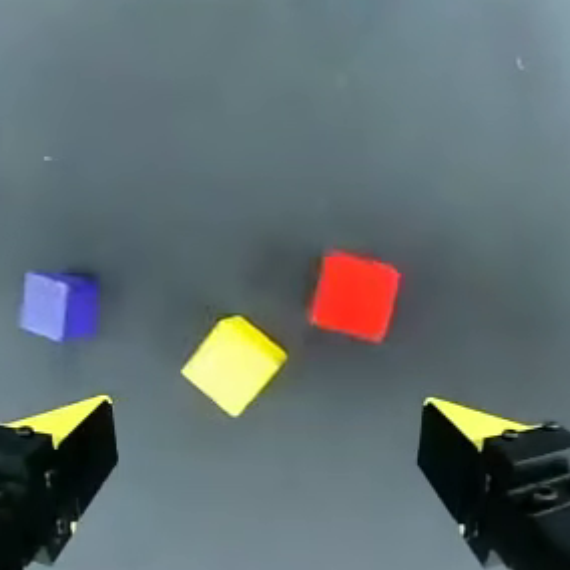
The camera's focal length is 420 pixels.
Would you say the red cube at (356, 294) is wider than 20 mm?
yes
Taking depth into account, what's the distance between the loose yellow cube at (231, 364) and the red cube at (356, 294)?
58 mm
